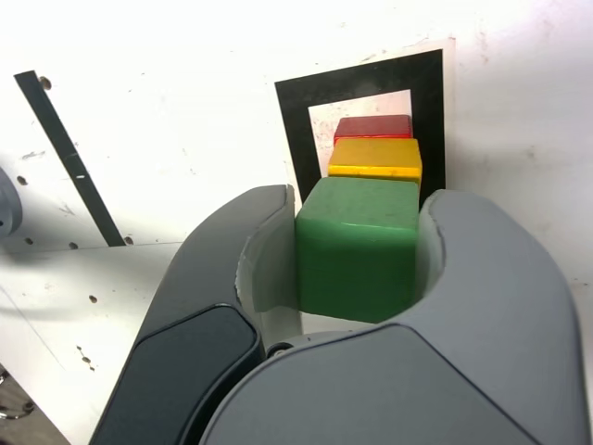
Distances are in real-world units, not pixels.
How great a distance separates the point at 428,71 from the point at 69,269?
362mm

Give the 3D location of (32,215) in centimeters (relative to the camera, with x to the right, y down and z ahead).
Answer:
(-24.0, -0.7, 32.9)

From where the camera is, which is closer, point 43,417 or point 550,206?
point 550,206

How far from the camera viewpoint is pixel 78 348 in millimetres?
429

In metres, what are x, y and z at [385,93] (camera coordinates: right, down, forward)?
(0.054, -0.077, 0.213)

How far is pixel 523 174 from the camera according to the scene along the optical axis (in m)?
0.219

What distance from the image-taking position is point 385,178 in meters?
0.154

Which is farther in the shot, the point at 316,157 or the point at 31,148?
the point at 31,148

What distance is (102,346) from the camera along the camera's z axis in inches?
16.35

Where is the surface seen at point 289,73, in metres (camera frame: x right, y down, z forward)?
(-0.002, -0.091, 0.219)

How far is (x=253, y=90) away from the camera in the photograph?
0.229m

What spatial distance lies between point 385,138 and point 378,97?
1.68 inches

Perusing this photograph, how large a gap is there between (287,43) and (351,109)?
0.054m

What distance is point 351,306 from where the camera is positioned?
0.410ft

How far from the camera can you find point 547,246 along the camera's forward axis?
239 mm

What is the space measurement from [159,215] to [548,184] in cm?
27.8

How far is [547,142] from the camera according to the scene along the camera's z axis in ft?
0.680

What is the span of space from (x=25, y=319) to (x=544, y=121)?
0.535 m

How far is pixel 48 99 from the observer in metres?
0.264

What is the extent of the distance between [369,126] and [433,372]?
6.68 inches

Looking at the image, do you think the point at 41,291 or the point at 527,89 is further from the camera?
the point at 41,291

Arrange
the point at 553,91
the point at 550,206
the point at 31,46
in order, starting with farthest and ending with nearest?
1. the point at 31,46
2. the point at 550,206
3. the point at 553,91

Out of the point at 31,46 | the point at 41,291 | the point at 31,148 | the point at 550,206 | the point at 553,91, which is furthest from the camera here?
the point at 41,291
